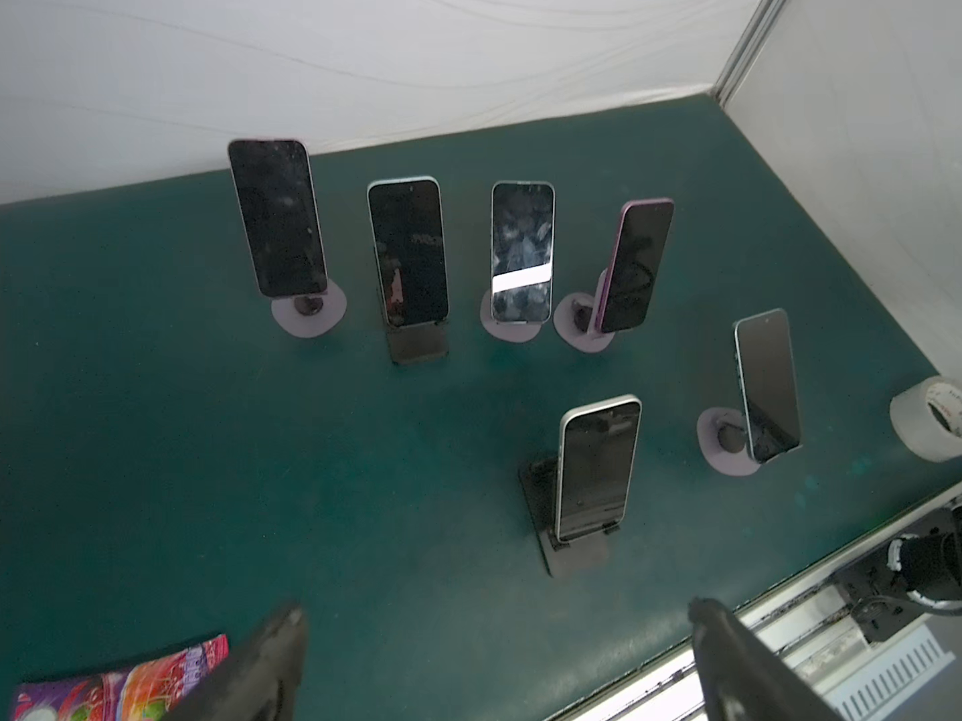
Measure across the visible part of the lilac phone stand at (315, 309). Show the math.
Actual size ≈ 8.2 cm
Edges: (279, 324), (345, 298)
Size in the image = √((345 - 279)² + (324 - 298)²) = 71 px
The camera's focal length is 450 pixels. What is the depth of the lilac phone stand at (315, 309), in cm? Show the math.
Distance from the camera = focal length · actual size / size in the image = 450 · 8.2 / 71 = 52.0 cm
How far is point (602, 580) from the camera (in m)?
0.471
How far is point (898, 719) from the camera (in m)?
0.453
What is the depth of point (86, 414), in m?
0.469
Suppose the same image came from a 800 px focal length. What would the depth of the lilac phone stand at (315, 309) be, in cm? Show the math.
Distance from the camera = focal length · actual size / size in the image = 800 · 8.2 / 71 = 92.4 cm
